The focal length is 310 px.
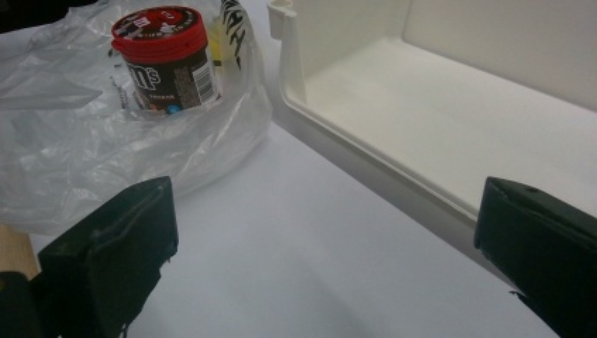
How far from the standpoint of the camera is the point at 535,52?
0.269m

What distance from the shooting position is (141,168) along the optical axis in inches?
7.21

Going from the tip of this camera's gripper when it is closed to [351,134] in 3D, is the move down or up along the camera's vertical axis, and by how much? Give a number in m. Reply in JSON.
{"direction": "up", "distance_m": 0.032}

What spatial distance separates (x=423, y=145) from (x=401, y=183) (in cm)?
5.7

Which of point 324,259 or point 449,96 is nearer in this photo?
point 324,259

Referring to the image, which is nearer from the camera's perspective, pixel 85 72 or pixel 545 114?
pixel 545 114

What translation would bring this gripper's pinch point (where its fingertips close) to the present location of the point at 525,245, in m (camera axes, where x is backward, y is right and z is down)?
(0.042, 0.044, 0.010)

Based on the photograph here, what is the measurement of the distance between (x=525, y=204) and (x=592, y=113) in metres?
0.273

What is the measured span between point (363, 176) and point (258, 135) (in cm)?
7.8

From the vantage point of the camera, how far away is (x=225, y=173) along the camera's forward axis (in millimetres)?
207

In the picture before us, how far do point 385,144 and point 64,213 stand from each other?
21.1 cm

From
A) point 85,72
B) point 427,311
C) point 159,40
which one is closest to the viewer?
point 427,311

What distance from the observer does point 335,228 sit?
18.8 cm

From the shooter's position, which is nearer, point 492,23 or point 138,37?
point 138,37

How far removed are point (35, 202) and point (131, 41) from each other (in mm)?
115

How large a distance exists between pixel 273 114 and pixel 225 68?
75 mm

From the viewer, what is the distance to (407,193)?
0.196 metres

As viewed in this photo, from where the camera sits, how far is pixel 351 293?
0.163 meters

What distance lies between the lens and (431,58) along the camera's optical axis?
32.3 cm

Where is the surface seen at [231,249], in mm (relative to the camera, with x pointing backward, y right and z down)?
(-180, -39, 47)

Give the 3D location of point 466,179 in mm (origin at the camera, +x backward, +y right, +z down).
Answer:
(-213, 119, 7)

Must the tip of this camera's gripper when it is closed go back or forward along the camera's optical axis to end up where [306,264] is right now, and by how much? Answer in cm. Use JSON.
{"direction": "forward", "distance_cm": 6.1}

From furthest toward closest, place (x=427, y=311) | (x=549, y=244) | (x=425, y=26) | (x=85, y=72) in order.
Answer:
(x=425, y=26), (x=85, y=72), (x=427, y=311), (x=549, y=244)

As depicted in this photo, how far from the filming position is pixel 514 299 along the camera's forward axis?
0.159m

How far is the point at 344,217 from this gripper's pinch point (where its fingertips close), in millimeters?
87

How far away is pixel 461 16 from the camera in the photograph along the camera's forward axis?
29.9cm

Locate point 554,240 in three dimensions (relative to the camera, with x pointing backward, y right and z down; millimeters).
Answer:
(-64, 54, 15)
